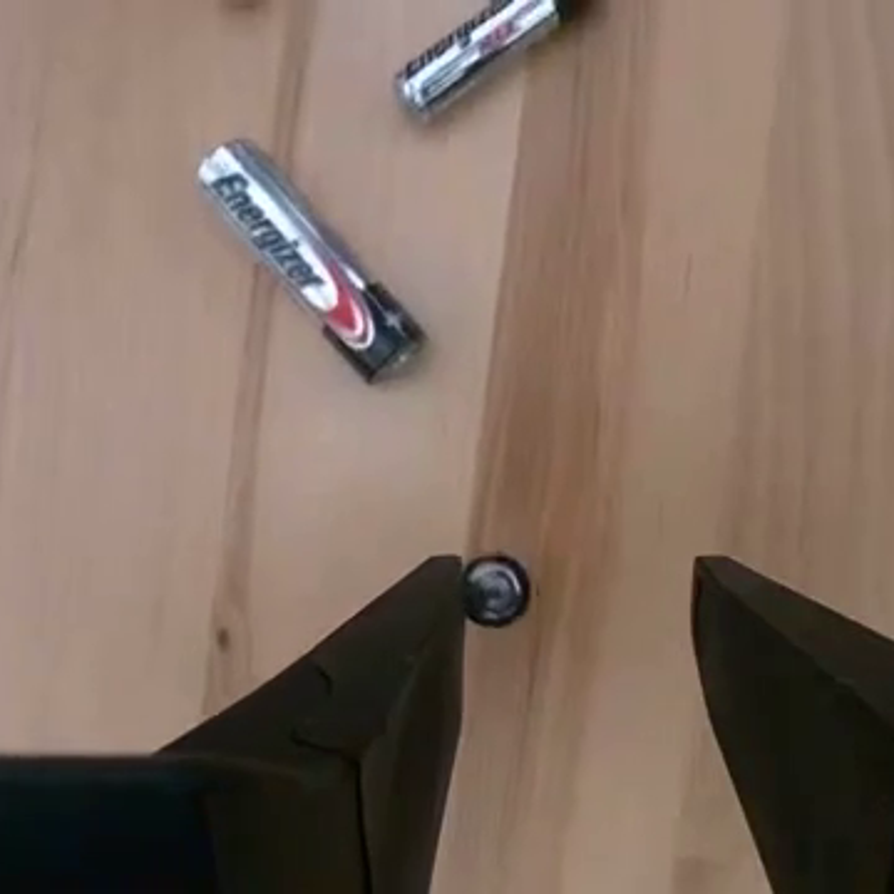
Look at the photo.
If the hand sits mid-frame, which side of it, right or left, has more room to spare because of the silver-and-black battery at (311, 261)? Right.
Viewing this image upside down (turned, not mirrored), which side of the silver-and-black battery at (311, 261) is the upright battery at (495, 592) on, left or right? Left.
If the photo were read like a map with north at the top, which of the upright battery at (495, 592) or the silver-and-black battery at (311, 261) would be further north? The silver-and-black battery.
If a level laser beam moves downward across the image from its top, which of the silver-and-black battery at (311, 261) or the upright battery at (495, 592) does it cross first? The silver-and-black battery.
